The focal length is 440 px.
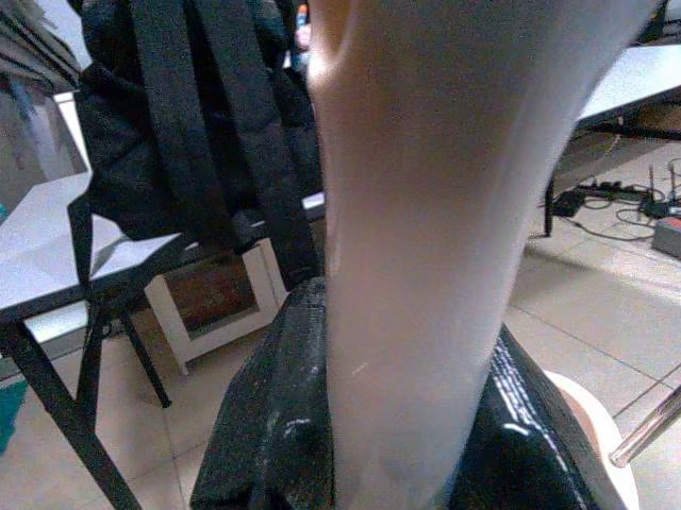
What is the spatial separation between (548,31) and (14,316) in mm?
537

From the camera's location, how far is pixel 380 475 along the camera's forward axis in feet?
0.197

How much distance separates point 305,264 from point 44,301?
0.905ft

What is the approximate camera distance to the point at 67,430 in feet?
1.797

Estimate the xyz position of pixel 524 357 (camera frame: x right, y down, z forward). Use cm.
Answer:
(2.8, 1.5, 6.5)

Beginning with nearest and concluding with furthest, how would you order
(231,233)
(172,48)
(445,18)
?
(445,18)
(172,48)
(231,233)

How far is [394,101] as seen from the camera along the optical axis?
49 mm

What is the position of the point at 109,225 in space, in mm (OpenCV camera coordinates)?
(-318, -46, 580)

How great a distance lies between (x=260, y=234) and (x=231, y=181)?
0.071 m

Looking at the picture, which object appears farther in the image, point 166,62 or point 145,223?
point 145,223

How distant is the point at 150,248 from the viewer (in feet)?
1.628

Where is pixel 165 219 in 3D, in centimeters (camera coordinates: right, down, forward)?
(-20.9, -4.7, 50.4)

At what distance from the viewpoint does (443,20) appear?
0.043 m

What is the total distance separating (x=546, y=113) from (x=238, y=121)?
370 mm

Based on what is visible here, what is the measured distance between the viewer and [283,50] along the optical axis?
436mm

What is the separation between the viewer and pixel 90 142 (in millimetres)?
465

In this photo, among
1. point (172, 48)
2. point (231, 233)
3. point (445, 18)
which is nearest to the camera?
point (445, 18)

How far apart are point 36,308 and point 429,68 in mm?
518

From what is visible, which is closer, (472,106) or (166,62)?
(472,106)

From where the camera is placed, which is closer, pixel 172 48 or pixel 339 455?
pixel 339 455

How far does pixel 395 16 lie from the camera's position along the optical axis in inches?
1.75

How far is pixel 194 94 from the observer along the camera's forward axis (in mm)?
355

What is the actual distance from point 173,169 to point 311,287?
342 millimetres
